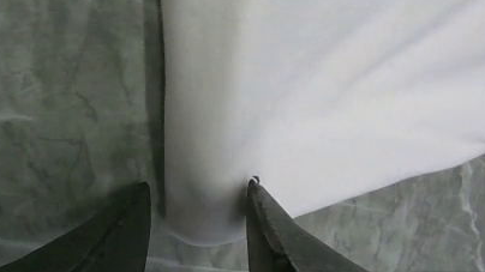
Looking down the gripper's axis, the fingertips are behind the white cloth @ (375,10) by 4.8 cm.
For alignment with the white cloth, the direction of travel is right.
